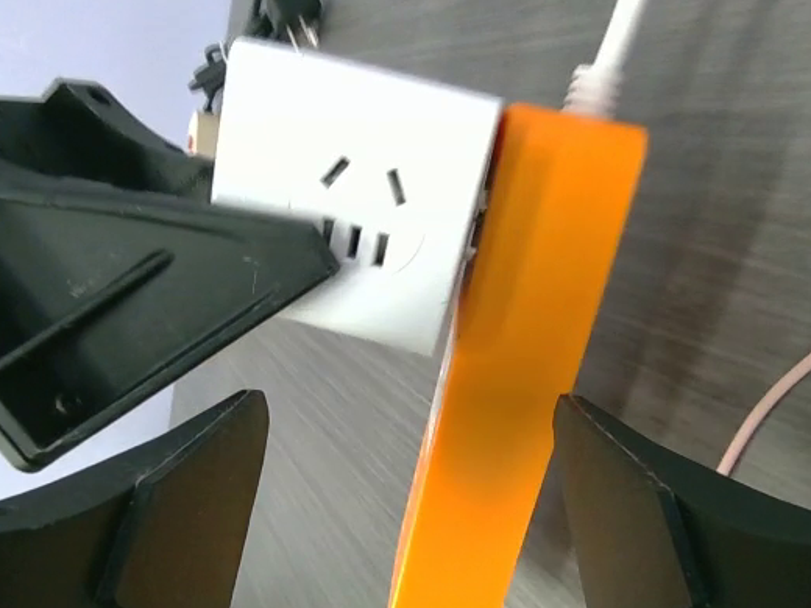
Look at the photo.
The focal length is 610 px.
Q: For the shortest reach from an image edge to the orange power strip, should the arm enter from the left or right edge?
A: right
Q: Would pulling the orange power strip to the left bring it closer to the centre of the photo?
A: yes
